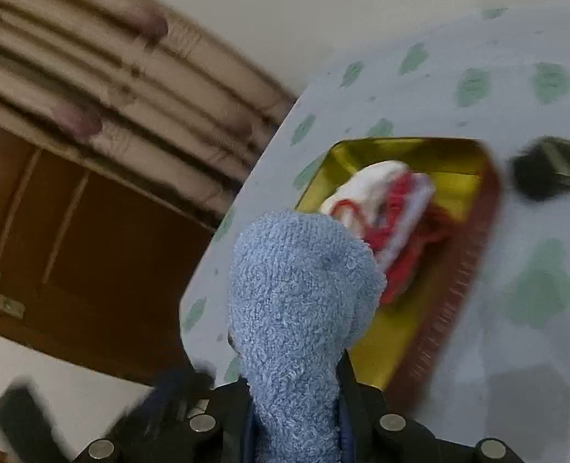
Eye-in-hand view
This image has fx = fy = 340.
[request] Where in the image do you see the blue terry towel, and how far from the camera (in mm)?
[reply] (x=293, y=305), 87 mm
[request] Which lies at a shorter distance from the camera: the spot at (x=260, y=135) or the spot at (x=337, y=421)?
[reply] spot at (x=337, y=421)
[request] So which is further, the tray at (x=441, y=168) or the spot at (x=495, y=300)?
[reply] tray at (x=441, y=168)
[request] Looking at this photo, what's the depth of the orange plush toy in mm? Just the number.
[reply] Orange plush toy not found
